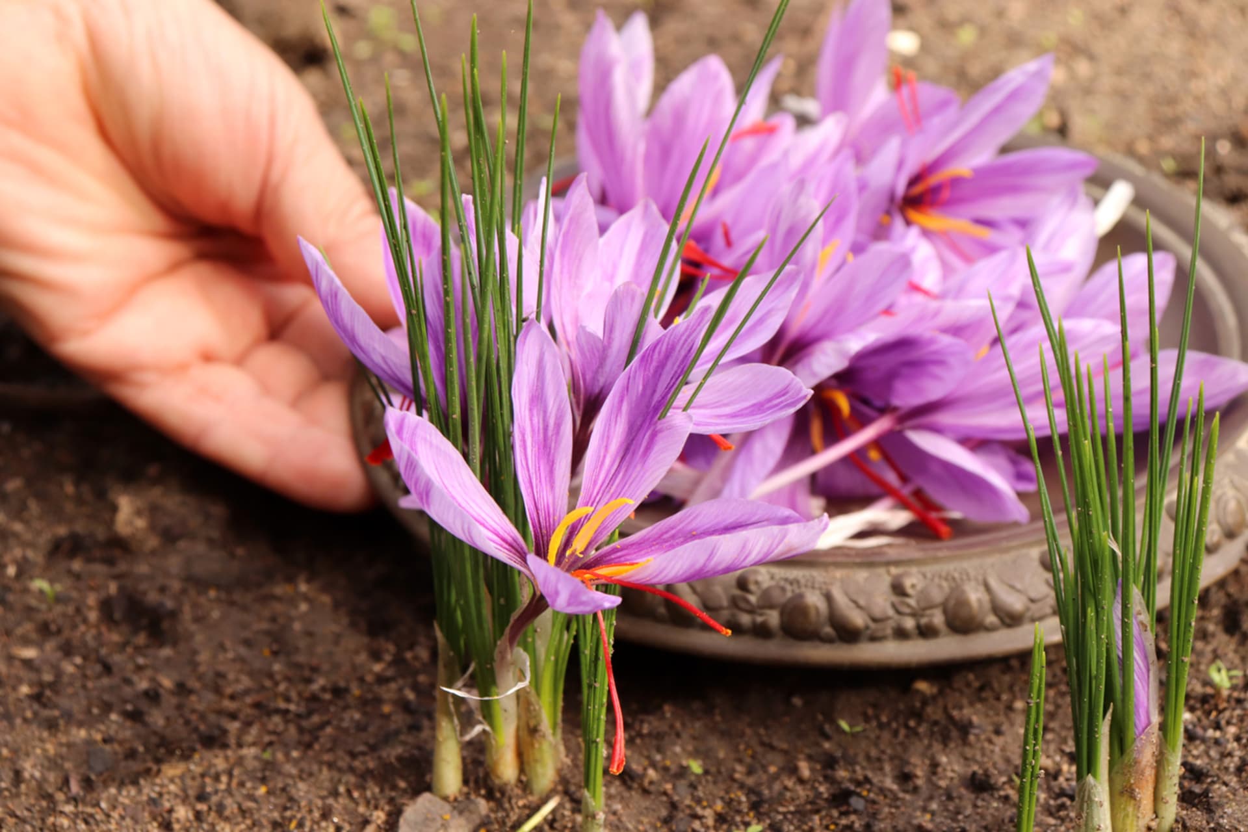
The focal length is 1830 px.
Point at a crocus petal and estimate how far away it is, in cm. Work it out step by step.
Location: (713, 541)
Opposite edges: (585, 567), (825, 522)
Span in the image = sqrt((825 - 585)^2 + (567 - 522)^2) = 244 px
Real span ≈ 3.7 cm
Depth = focal length * real span / span in the image = 1830 * 3.7 / 244 = 27.8 cm
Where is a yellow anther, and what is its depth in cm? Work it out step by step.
Location: (944, 222)
Opposite edges: (901, 212), (991, 233)
Span in the image = sqrt((991 - 901)^2 + (233 - 212)^2) = 92 px
Real span ≈ 2.0 cm
Depth = focal length * real span / span in the image = 1830 * 2.0 / 92 = 39.8 cm
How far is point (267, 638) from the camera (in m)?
0.403
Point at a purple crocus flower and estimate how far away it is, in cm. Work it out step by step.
Location: (599, 495)
Opposite edges: (386, 428), (809, 548)
Span in the image = sqrt((809 - 386)^2 + (548 - 428)^2) = 440 px
Real span ≈ 6.8 cm
Depth = focal length * real span / span in the image = 1830 * 6.8 / 440 = 28.3 cm
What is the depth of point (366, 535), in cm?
44.2
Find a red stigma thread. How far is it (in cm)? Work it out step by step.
Location: (615, 702)
Opposite edges: (600, 610), (619, 772)
Span in the image = sqrt((619 - 600)^2 + (772 - 610)^2) = 163 px
Real span ≈ 2.5 cm
Depth = focal length * real span / span in the image = 1830 * 2.5 / 163 = 28.1 cm
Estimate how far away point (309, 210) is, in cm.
43.2
